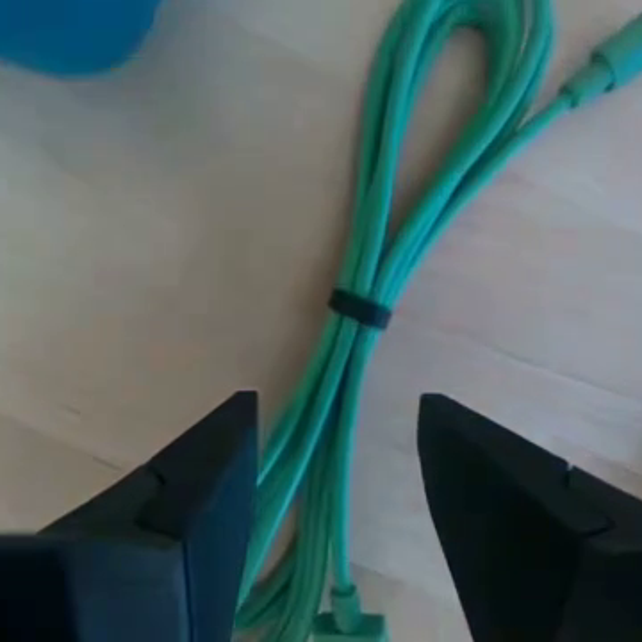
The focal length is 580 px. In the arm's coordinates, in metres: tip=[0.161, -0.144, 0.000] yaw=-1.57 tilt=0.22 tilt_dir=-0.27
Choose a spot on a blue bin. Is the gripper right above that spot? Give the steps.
Blue bin: pixel (61, 36)
Spot straight below the gripper: (335, 394)
Offset right in the image: about -0.054 m
Offset up in the image: about 0.072 m
Image right, in the arm's axes = (cos(yaw), sin(yaw)) = (cos(-1.57), sin(-1.57)) = (0.001, -1.000)
Image up, in the arm's axes = (-sin(yaw), cos(yaw)) = (1.000, 0.001)
Move = offset right * image right + offset up * image up = -0.054 * (0.001, -1.000) + 0.072 * (1.000, 0.001) = (0.072, 0.054) m
Goal = tip + move = (0.161, -0.144) + (0.072, 0.054) = (0.233, -0.090) m
Length of the move = sqrt(0.072^2 + 0.054^2) = 0.090 m
Lined up (within 0.02 m)? 0.090 >= 0.02, so no
